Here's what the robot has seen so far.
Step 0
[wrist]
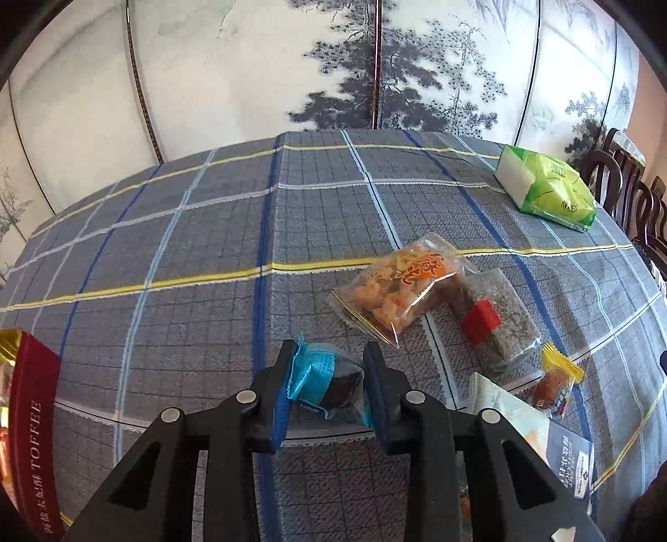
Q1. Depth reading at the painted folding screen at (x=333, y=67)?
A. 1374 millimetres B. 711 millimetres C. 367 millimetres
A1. C. 367 millimetres

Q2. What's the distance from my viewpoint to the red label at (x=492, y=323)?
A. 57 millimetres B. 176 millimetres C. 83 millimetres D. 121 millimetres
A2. D. 121 millimetres

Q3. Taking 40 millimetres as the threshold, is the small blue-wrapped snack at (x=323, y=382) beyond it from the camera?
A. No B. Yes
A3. B. Yes

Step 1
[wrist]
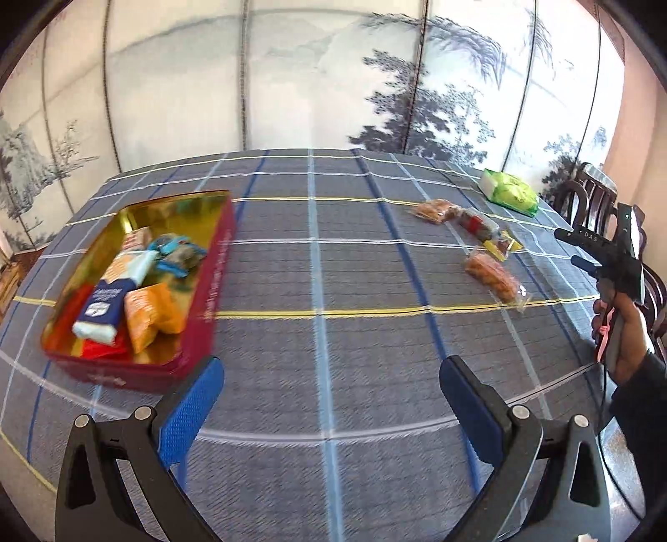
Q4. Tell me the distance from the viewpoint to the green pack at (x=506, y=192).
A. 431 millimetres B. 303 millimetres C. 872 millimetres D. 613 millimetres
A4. A. 431 millimetres

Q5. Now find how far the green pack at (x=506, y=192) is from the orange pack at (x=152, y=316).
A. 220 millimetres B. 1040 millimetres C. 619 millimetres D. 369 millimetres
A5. C. 619 millimetres

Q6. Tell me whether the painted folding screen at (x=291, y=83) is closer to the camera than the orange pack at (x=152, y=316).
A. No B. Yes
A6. A. No

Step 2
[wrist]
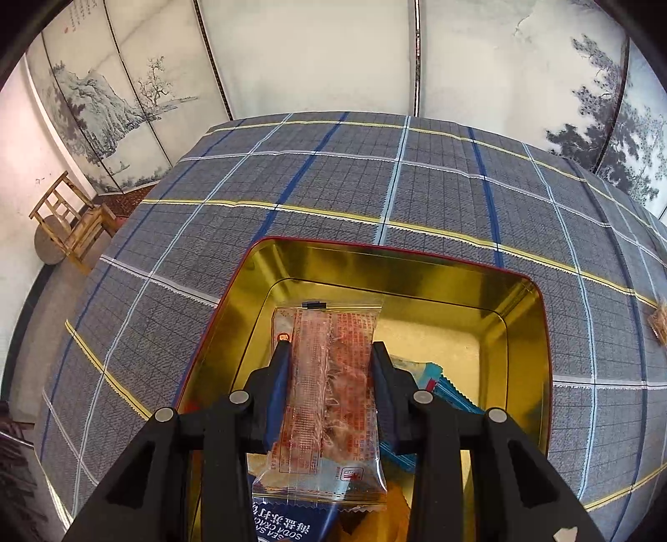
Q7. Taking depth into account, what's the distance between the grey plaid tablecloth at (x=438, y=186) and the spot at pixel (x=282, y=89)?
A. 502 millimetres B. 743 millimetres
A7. A. 502 millimetres

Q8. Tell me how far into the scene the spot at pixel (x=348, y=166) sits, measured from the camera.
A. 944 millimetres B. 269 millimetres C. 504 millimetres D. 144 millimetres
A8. B. 269 millimetres

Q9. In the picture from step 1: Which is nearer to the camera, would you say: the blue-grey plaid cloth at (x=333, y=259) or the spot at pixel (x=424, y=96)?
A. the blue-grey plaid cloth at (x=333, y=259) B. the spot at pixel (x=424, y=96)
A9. A. the blue-grey plaid cloth at (x=333, y=259)

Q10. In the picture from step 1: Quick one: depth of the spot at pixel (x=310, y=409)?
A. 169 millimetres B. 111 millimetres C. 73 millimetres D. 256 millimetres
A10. A. 169 millimetres

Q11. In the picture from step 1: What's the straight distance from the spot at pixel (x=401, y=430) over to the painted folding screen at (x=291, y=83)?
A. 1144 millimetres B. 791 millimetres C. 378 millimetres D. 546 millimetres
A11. B. 791 millimetres

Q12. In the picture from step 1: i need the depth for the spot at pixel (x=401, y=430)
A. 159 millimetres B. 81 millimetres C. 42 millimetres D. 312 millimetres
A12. A. 159 millimetres

